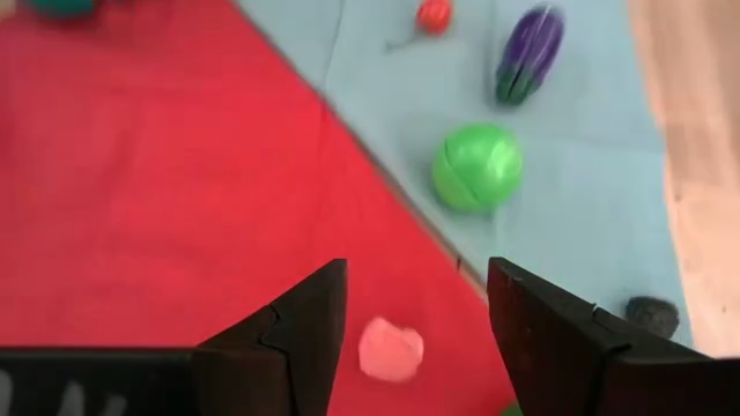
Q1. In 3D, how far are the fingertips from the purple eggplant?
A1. Roughly 203 mm.

